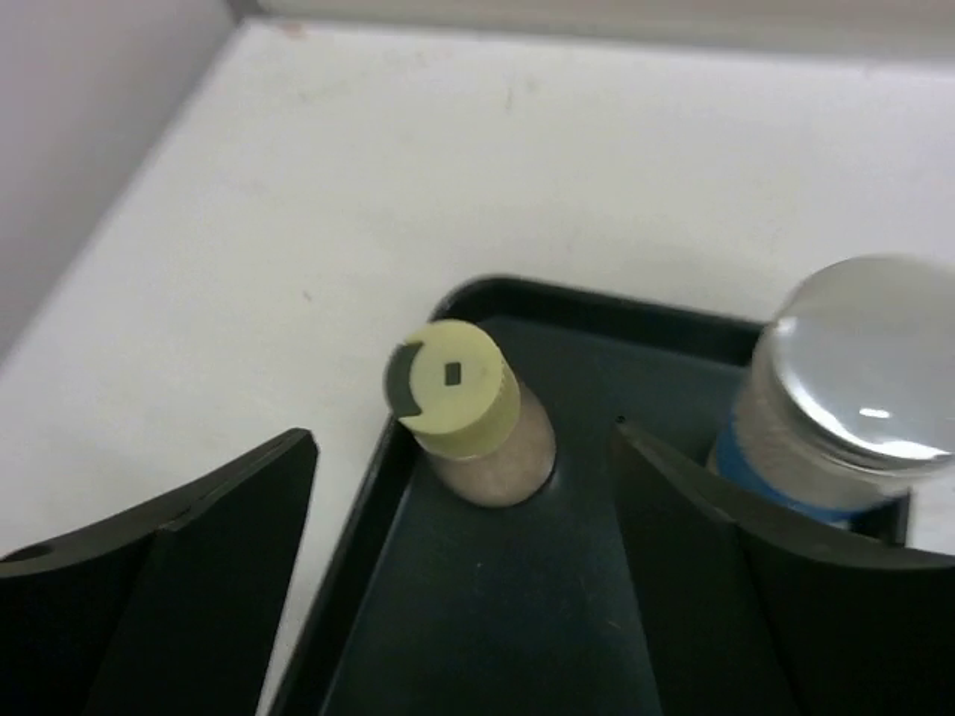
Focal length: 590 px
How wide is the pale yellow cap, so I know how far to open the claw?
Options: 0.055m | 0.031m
0.055m
